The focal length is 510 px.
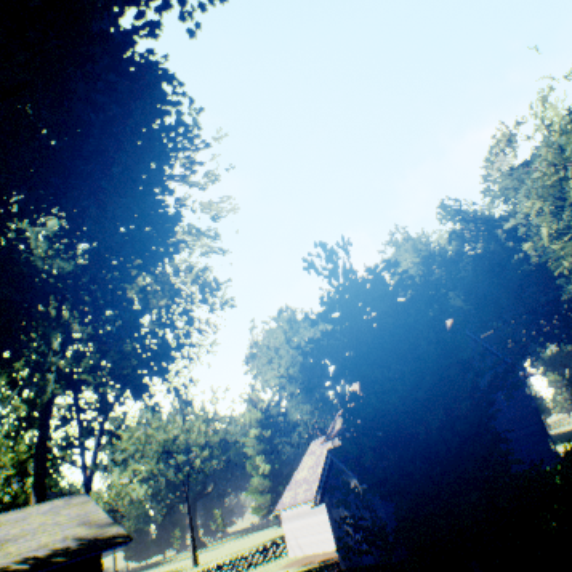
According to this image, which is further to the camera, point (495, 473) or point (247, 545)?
point (247, 545)

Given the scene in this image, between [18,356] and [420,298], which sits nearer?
[420,298]

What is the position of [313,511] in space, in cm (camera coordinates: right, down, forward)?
(228, 1675, 4219)

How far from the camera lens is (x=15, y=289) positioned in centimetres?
2146

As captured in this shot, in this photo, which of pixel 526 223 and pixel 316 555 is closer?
pixel 316 555

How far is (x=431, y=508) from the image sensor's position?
968 cm

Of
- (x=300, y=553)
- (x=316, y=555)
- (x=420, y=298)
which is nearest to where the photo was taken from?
(x=420, y=298)

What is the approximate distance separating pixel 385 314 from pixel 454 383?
2.06m

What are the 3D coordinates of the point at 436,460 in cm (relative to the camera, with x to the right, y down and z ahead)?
(282, 316, 994)

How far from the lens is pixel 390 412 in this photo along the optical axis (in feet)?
34.6

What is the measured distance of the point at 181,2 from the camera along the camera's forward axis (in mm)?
8870

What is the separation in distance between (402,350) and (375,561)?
70.6 ft

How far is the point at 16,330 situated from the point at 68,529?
6998 millimetres

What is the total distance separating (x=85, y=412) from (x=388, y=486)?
24.8 meters

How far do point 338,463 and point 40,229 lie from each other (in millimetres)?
19497

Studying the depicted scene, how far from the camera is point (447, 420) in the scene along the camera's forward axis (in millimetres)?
9412

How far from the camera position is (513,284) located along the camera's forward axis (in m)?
70.5

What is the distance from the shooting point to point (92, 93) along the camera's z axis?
39.9 feet

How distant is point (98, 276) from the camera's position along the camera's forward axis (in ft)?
53.8

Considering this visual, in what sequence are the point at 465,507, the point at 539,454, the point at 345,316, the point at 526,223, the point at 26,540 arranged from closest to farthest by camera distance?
the point at 465,507 < the point at 345,316 < the point at 26,540 < the point at 539,454 < the point at 526,223

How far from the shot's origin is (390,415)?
34.6 ft

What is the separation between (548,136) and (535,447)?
46.2m

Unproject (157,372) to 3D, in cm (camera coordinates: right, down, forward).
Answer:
(-726, 473, 3145)
